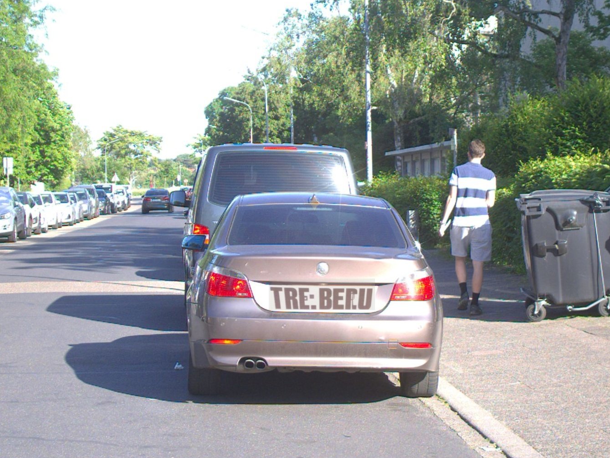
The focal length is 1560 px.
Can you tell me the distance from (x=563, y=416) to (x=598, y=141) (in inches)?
566

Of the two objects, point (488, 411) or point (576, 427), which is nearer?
point (576, 427)

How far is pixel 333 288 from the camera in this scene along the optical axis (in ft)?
33.7

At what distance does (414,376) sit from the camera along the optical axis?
37.3 ft

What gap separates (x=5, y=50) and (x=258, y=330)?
6216 centimetres

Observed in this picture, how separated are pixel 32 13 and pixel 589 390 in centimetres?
6482

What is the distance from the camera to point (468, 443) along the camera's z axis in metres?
9.41

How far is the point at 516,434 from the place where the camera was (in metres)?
9.71

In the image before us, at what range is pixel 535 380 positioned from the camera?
12002 millimetres

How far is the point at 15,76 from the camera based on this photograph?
69842 mm

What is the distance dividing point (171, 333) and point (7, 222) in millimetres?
29175

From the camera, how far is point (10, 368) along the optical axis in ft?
42.7

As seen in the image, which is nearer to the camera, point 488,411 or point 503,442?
point 503,442

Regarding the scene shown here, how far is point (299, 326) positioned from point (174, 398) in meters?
1.39

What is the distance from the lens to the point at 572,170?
2070cm

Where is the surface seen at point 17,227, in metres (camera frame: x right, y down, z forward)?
(-8.24, -0.03, 44.55)

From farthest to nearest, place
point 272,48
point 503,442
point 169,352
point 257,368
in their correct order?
point 272,48
point 169,352
point 257,368
point 503,442

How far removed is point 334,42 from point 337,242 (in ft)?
215

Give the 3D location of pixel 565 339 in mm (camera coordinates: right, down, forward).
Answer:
(2408, 1013, 14565)

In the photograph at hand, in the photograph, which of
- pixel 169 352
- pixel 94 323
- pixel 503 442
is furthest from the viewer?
pixel 94 323

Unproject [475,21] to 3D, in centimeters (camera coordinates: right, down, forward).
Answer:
(433, -525, 3991)

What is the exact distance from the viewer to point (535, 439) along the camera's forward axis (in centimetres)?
946

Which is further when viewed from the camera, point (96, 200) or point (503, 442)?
point (96, 200)
